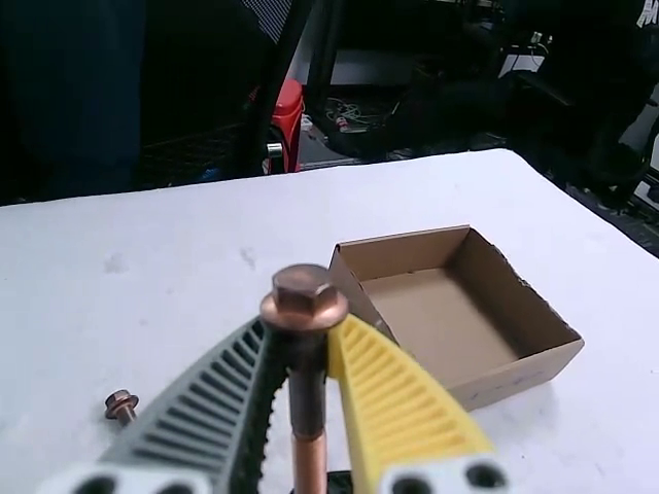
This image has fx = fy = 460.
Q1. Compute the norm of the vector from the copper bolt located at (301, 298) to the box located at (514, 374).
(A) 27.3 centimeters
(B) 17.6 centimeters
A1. A

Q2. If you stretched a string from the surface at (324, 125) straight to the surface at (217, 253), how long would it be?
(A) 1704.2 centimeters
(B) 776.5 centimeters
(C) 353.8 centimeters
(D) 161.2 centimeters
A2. D

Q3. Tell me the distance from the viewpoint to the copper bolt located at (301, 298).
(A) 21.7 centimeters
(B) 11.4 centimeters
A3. B

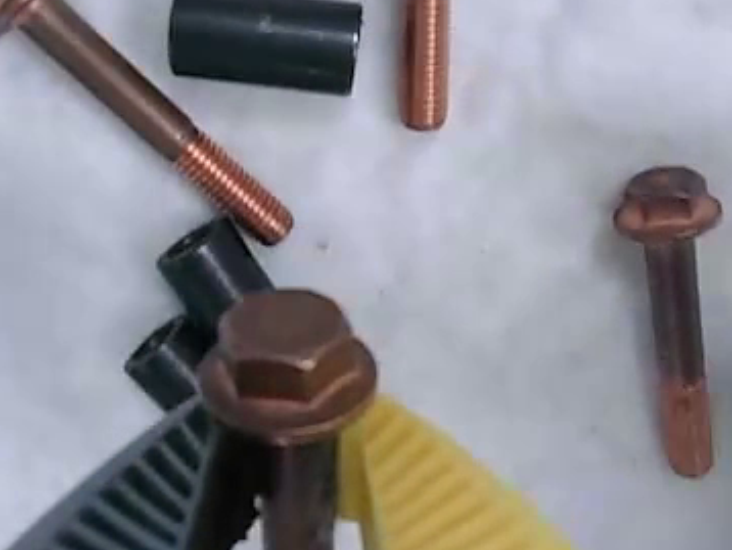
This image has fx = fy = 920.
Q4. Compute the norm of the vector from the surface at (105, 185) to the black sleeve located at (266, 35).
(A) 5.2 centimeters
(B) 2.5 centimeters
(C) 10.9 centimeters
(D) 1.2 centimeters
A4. A

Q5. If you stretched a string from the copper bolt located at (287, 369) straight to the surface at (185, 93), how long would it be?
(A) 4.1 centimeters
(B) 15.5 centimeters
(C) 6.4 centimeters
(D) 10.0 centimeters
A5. D

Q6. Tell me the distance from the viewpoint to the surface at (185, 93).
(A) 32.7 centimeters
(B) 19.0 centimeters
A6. B

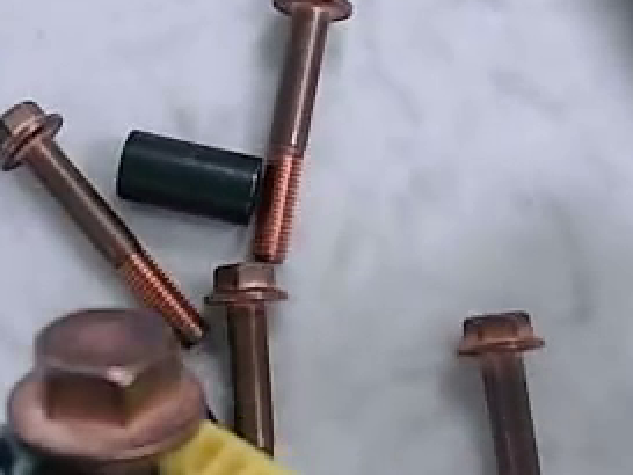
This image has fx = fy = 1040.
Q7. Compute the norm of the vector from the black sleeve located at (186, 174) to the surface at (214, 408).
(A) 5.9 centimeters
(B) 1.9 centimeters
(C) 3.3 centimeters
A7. A

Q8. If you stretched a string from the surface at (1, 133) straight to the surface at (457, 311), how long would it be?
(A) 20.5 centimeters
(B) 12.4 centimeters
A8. B

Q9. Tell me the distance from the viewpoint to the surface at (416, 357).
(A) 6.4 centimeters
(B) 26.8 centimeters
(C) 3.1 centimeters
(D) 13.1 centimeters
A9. B

